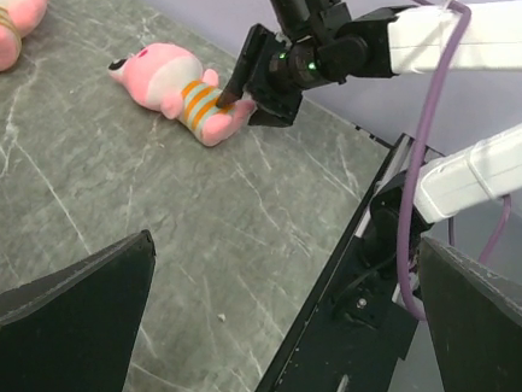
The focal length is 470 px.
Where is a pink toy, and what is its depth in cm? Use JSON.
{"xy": [4, 5], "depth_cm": 63.0}
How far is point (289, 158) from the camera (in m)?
0.725
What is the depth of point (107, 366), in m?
0.116
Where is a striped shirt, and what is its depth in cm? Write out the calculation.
Pixel: (199, 95)
Endpoints: (181, 121), (219, 89)
Size in pixels = sqrt((219 - 181)^2 + (121 - 89)^2) = 50 px
Real size ≈ 6.9 cm
Distance = focal length * real size / size in pixels = 470 * 6.9 / 50 = 64.9 cm
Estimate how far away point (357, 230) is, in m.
0.667
